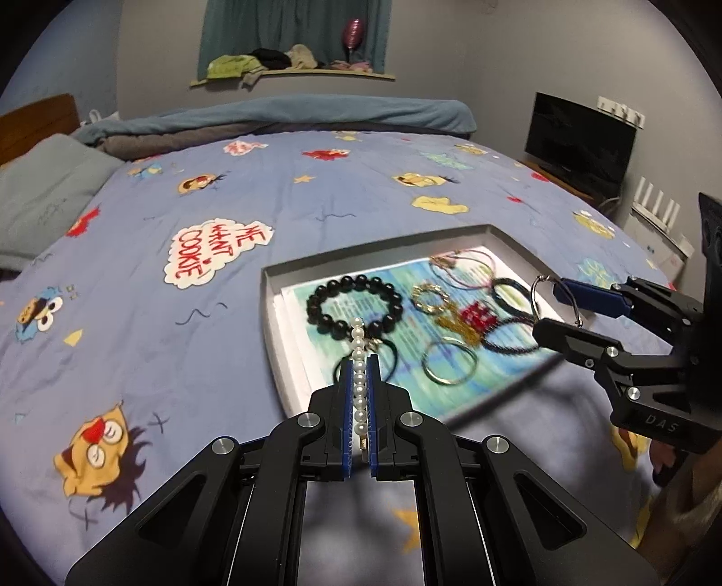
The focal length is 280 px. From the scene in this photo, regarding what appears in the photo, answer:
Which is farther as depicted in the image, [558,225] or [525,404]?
[558,225]

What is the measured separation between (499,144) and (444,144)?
1193mm

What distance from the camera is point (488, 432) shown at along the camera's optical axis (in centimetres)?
16.9

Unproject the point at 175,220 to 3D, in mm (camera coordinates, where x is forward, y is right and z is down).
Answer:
(378, -312, -131)

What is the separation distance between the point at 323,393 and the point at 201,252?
305 millimetres

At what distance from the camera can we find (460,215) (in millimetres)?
426

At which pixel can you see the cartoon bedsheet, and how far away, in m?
(181,316), 0.235 m

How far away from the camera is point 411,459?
0.067 meters

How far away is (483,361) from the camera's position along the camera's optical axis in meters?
0.219

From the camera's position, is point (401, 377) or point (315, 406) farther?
point (401, 377)

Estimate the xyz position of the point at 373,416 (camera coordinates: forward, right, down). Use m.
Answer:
(0.082, 0.004, 0.037)

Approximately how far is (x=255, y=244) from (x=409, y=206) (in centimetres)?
25.2

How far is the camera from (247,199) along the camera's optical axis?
44.0cm

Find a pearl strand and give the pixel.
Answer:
[359,361]

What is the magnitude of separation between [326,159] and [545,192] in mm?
611

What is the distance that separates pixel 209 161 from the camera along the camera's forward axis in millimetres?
618

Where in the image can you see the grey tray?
(270, 325)

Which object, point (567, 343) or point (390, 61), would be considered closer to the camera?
point (567, 343)

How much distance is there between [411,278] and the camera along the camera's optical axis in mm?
297

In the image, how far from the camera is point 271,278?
26.3 centimetres
